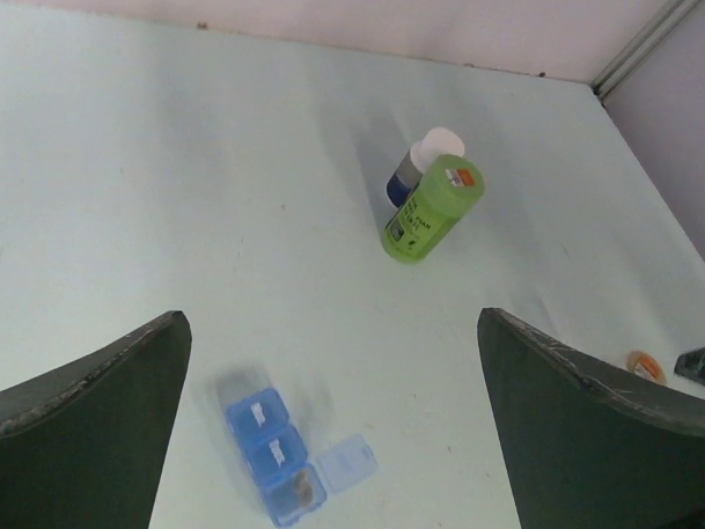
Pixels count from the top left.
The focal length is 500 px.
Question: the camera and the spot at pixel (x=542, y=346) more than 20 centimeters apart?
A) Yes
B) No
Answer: B) No

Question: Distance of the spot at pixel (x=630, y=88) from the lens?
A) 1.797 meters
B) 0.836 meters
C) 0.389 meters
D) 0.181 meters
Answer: B) 0.836 meters

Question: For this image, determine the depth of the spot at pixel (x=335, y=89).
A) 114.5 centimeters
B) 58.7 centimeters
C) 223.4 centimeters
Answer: B) 58.7 centimeters

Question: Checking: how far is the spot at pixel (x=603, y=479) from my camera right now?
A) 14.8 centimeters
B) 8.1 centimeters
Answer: B) 8.1 centimeters

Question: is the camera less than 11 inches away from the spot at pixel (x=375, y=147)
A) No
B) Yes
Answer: A) No

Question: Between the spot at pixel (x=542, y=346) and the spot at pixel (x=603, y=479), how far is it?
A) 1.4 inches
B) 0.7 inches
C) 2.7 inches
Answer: A) 1.4 inches

